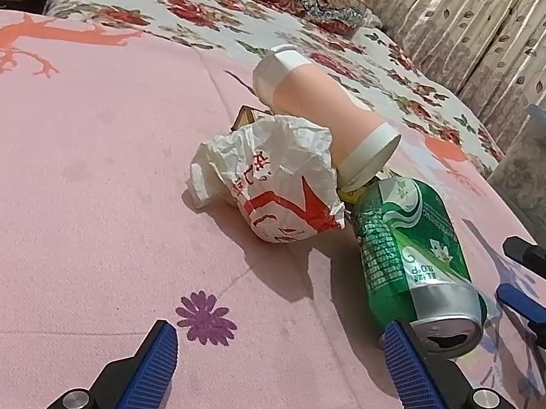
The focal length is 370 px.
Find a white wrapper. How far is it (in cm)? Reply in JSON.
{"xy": [274, 166], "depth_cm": 17.1}
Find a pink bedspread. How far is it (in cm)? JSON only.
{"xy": [5, 229], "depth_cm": 12.9}
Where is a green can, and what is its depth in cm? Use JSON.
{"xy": [415, 269], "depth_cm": 16.3}
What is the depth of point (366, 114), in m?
0.198
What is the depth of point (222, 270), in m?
0.176
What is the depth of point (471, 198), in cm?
49.0
